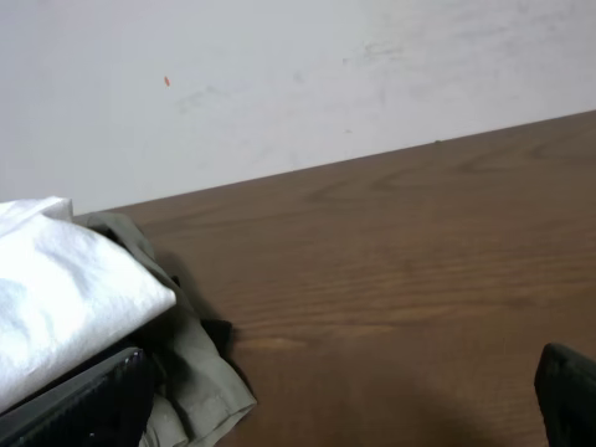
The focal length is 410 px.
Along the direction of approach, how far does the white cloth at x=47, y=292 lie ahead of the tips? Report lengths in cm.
about 9.8 centimeters

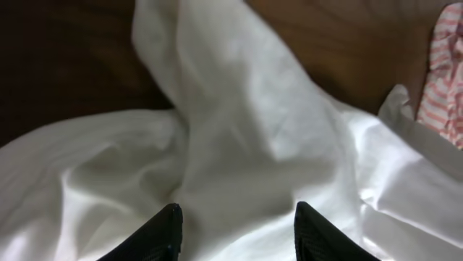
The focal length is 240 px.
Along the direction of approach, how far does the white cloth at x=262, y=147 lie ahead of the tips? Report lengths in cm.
about 1.9 centimeters

